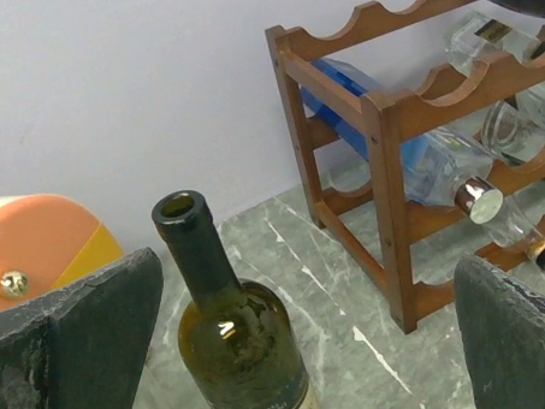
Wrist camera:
Question: Which half of the photo, right or left, would you crop off to keep the part of the wine rack seen at (394, 117)?
A. left
B. right
Answer: A.

Question: In an upside-down mirrored copy of this picture, flipped only top to bottom, which half holds the part of the wine rack seen at (394, 117): left or right?
A. right
B. left
Answer: A.

